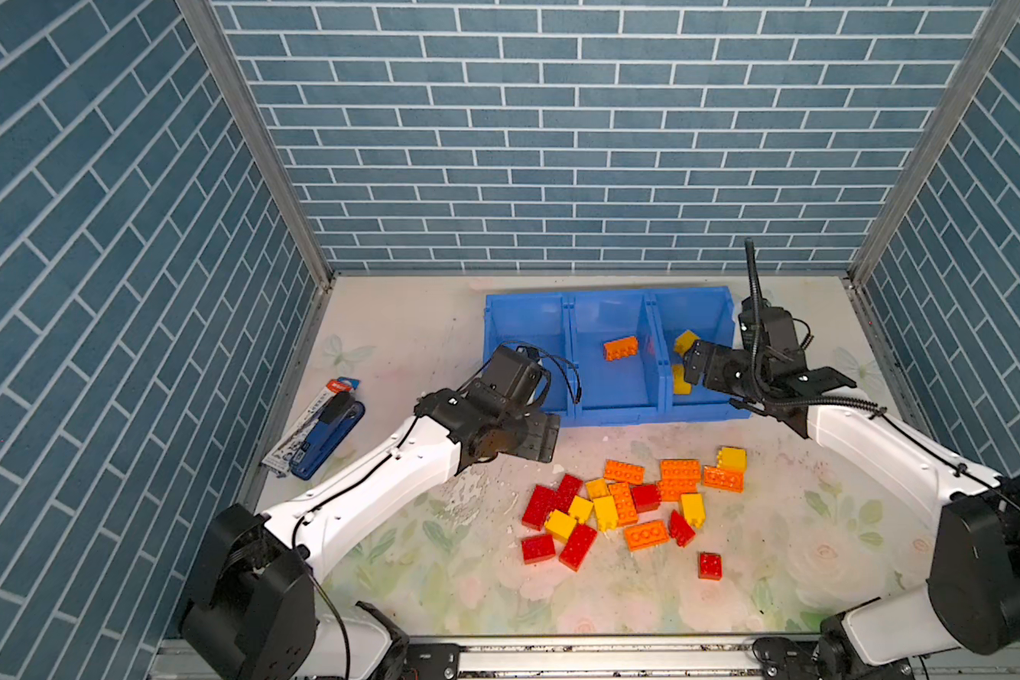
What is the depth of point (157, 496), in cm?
76.9
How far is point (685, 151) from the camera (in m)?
1.05
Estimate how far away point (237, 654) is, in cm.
41.9
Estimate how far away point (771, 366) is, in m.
0.69
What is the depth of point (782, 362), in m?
0.69
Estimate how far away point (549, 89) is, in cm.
95.5
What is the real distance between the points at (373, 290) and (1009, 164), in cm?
117.9
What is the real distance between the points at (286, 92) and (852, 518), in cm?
117.1
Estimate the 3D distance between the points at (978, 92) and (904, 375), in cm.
52.9
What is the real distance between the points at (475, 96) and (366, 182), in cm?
29.3
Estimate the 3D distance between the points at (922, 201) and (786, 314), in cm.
60.7
